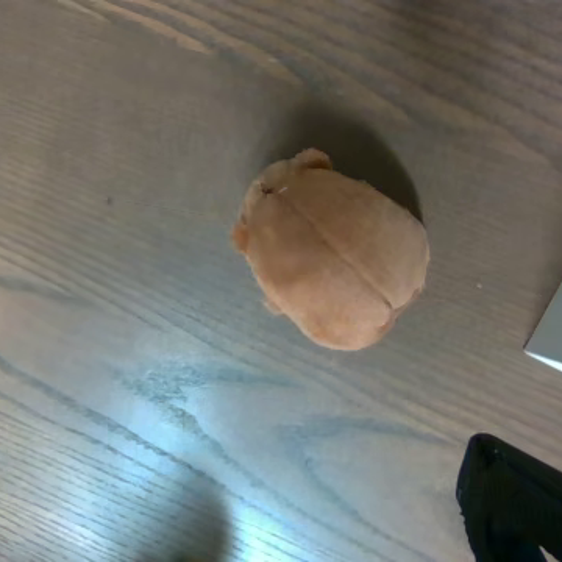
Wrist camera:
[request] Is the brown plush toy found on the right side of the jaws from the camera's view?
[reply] yes
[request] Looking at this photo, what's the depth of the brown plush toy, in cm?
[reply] 24.9 centimeters
